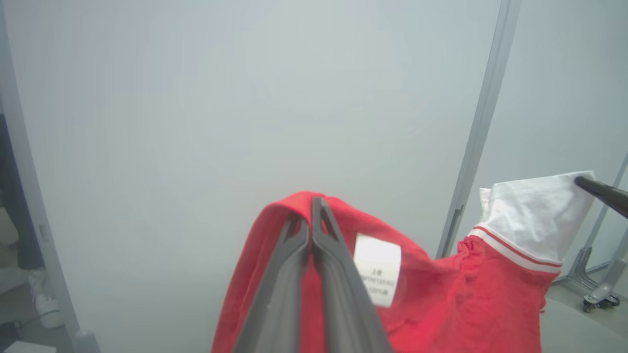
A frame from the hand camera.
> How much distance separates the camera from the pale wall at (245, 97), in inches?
roughly 16.1 in
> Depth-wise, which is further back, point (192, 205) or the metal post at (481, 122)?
the metal post at (481, 122)
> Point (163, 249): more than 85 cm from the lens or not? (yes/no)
no
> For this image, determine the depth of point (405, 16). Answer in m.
roughly 0.428 m
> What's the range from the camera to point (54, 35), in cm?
roughly 29.0 cm
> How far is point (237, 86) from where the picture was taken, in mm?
roughly 397 mm
